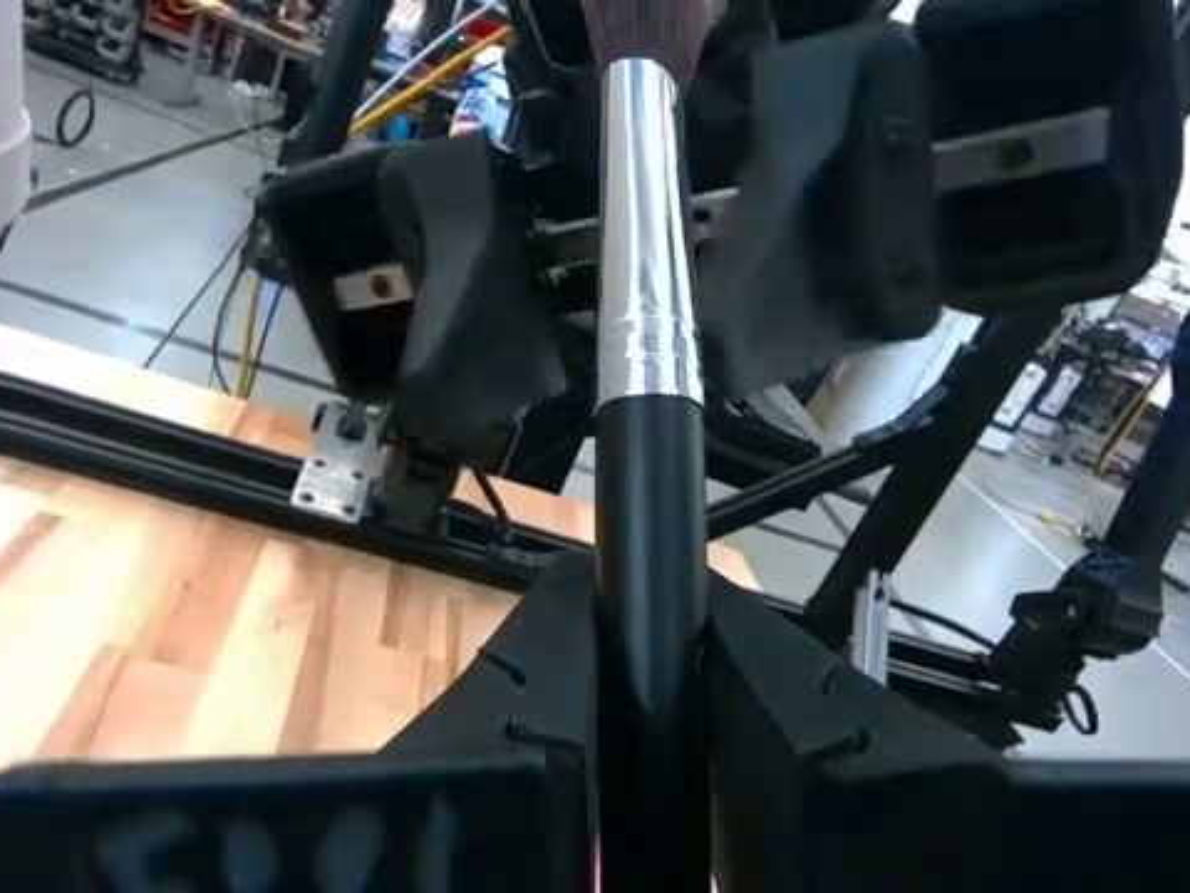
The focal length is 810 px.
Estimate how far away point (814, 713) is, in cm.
6.6
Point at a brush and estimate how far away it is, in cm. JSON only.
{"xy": [650, 718], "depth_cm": 8.1}
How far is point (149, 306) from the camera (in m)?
2.763
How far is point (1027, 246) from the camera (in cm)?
16.1
